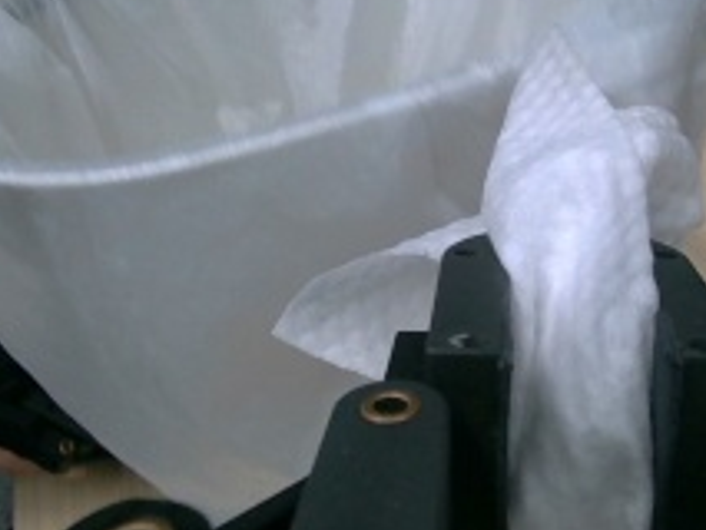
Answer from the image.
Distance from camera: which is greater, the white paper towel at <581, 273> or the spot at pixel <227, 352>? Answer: the spot at pixel <227, 352>
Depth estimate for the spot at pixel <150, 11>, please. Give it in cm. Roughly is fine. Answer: 28 cm
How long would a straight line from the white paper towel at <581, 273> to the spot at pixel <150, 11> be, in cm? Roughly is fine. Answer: 24 cm
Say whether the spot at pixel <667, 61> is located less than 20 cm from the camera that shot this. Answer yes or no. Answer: yes
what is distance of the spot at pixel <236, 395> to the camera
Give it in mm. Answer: 190 mm
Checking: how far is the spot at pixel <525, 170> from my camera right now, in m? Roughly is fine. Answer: 0.10 m
